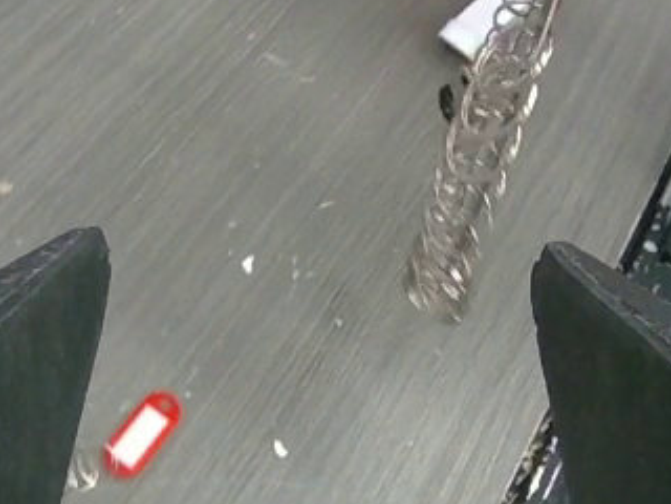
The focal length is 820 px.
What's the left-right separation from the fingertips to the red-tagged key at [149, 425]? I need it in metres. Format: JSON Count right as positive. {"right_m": -0.092}
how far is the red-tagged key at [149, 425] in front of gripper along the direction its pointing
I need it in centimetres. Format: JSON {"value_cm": 8.1}
